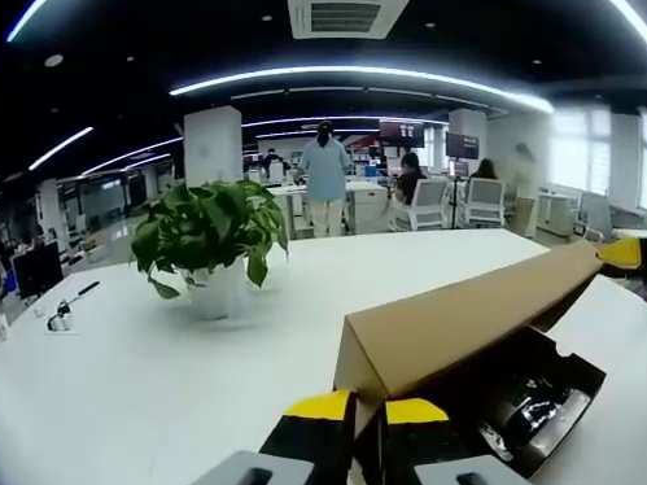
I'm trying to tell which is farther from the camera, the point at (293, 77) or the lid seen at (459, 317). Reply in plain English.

My answer is the point at (293, 77).

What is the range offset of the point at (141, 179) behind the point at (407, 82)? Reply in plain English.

Estimated 0.66 m.

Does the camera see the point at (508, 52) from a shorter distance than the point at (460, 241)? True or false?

False

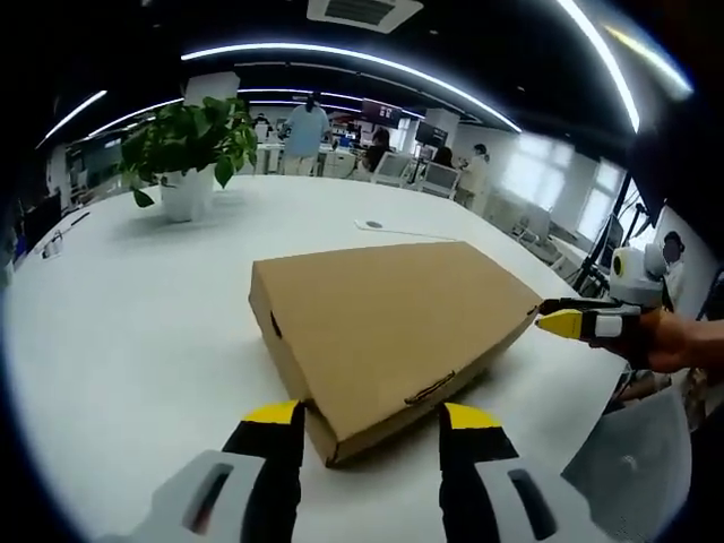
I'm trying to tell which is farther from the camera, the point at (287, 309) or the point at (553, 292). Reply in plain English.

My answer is the point at (553, 292).

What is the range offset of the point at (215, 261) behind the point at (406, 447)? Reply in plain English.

Estimated 0.14 m.

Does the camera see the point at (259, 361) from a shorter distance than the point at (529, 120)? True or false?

True

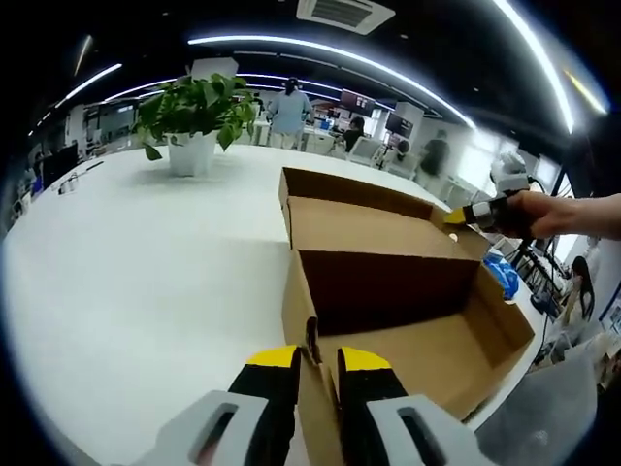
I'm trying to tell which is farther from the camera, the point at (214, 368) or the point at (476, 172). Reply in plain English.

My answer is the point at (476, 172).

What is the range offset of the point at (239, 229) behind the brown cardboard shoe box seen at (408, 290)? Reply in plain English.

Estimated 0.11 m.

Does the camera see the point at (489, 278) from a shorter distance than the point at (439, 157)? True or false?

True

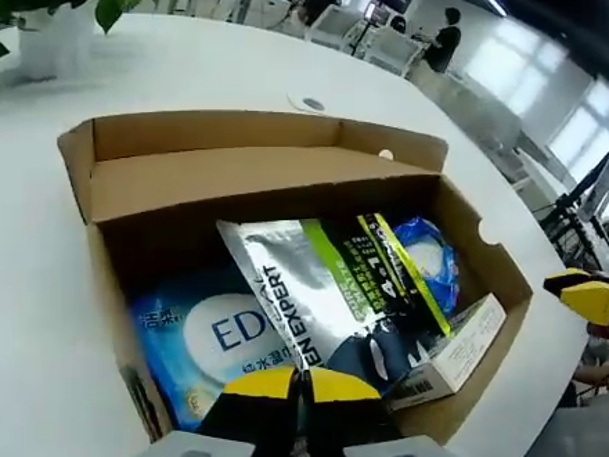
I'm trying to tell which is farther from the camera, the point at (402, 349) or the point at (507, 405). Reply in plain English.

My answer is the point at (507, 405).

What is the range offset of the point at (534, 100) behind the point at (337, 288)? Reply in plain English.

Estimated 2.86 m.

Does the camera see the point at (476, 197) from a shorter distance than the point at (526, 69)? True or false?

True

